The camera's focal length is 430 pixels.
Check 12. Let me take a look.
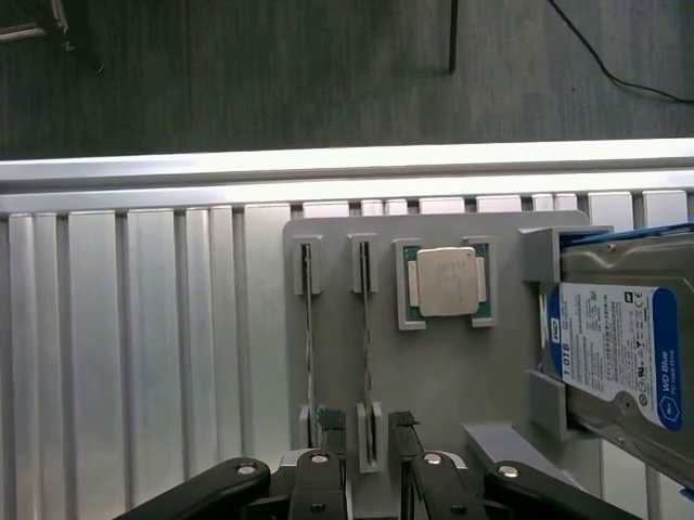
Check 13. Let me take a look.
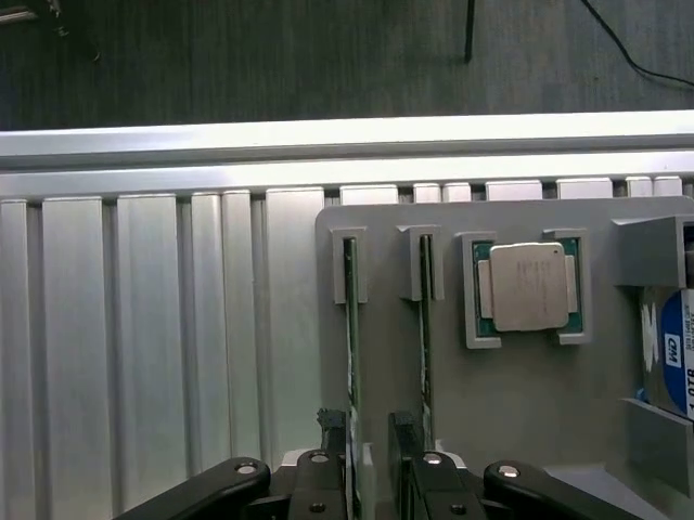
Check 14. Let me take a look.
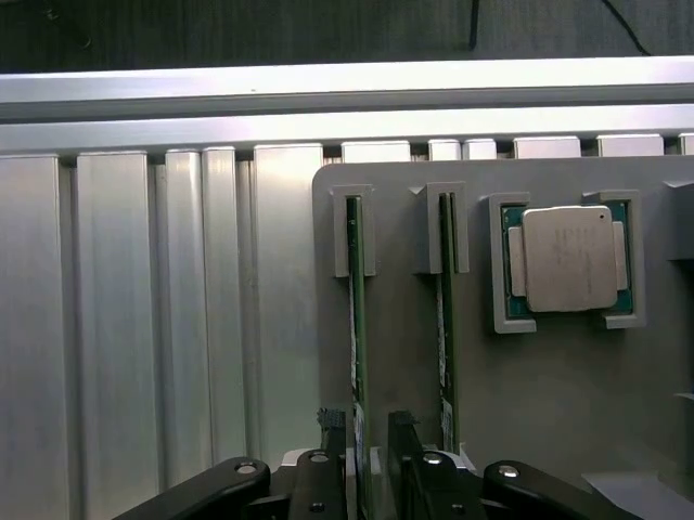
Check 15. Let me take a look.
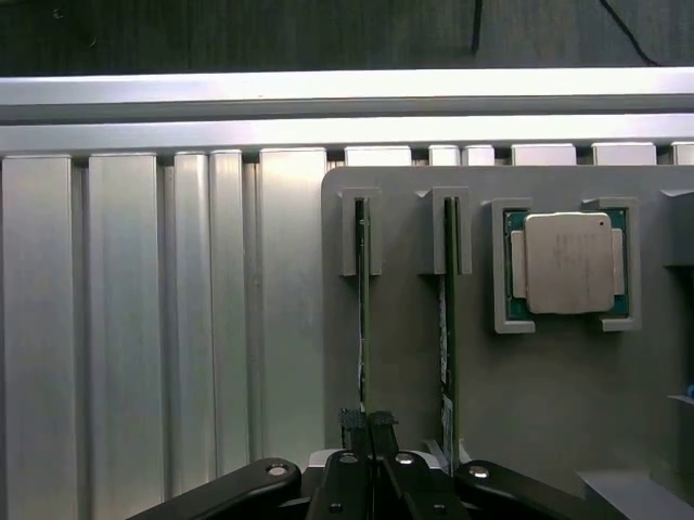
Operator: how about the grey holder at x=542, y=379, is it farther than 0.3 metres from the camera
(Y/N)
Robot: N.
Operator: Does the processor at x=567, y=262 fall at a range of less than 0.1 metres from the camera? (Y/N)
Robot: N.
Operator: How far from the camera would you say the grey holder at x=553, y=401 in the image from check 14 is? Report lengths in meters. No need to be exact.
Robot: 0.19
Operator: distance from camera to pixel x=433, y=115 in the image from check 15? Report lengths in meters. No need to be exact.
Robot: 0.20
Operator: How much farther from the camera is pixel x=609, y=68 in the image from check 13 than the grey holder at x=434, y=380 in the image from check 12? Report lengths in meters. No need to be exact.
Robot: 0.83
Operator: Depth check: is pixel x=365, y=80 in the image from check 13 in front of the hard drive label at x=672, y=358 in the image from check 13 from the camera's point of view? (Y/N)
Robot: N.
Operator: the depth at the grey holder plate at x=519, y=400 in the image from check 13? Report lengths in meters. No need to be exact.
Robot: 0.22
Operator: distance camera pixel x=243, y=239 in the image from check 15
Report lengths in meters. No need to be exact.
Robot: 0.20
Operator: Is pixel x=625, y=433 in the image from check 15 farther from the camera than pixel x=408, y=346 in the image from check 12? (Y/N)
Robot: N.
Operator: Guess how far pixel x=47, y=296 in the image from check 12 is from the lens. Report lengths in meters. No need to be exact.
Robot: 0.29
